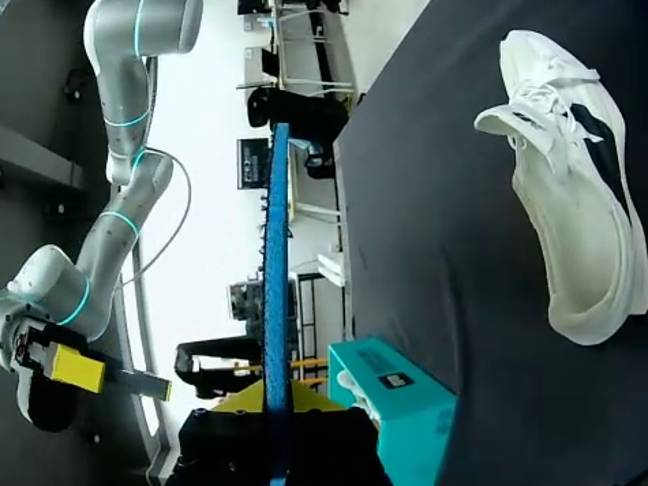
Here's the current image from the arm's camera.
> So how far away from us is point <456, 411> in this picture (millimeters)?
382 mm
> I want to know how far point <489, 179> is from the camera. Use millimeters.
338 mm
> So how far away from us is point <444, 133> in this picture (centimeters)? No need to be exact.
42 cm
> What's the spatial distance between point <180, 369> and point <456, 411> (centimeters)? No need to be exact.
226 cm
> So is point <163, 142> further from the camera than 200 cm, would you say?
yes
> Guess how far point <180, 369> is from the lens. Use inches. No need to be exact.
78 in
